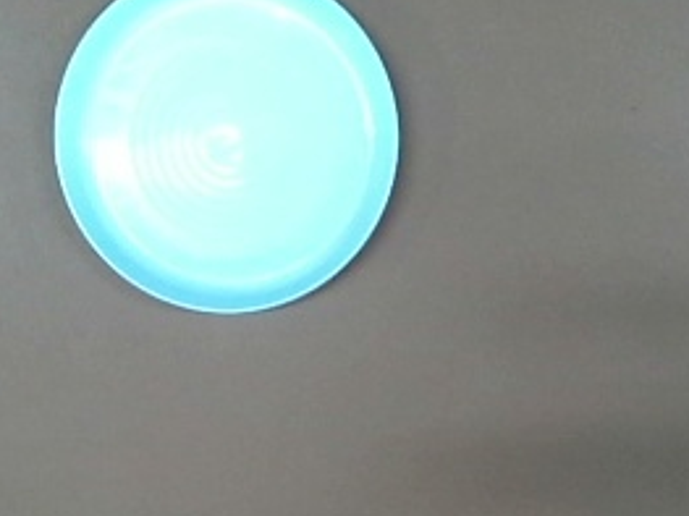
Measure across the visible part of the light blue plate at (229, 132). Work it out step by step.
True size ≈ 18.6 cm
Edge pixels: (53, 137), (399, 137)
Size in pixels = 399 - 53 = 346 px
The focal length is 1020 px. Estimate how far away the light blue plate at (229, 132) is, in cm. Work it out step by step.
Distance from the camera = focal length * true size / size in pixels = 1020 * 18.6 / 346 = 54.8 cm
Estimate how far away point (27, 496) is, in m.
0.595
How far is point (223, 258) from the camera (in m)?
0.567
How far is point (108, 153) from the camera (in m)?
0.555
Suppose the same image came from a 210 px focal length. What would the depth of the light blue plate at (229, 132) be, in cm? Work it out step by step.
Distance from the camera = focal length * true size / size in pixels = 210 * 18.6 / 346 = 11.3 cm
